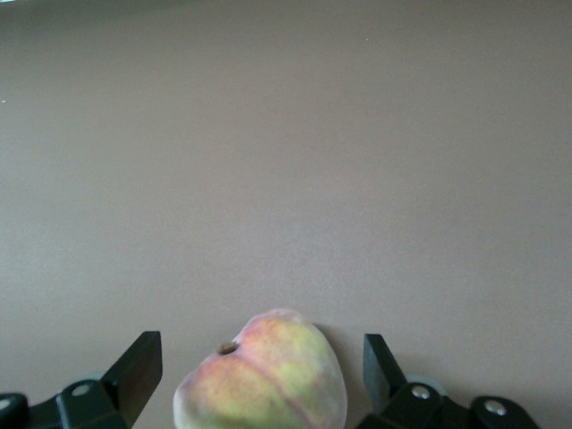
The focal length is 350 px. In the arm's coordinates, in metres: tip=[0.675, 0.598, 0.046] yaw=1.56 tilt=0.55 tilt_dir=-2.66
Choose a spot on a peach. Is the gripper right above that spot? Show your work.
Peach: at (262, 373)
Spot straight below the gripper: (265, 341)
Gap right in the picture ≈ 0.008 m
Gap up in the picture ≈ -0.012 m
Picture right, in the arm's axes = (cos(yaw), sin(yaw)) = (cos(1.56), sin(1.56)) = (0.011, 1.000)
Picture up, in the arm's axes = (-sin(yaw), cos(yaw)) = (-1.000, 0.011)
Move = gap right × picture right + gap up × picture up = 0.008 × (0.011, 1.000) + (-0.012) × (-1.000, 0.011) = (0.012, 0.008) m
Goal = tip + move = (0.675, 0.598) + (0.012, 0.008) = (0.687, 0.606) m
Distance to move = √(0.012² + 0.008²) = 0.014 m
Lined up (within 0.02 m)? 0.014 < 0.02, so yes
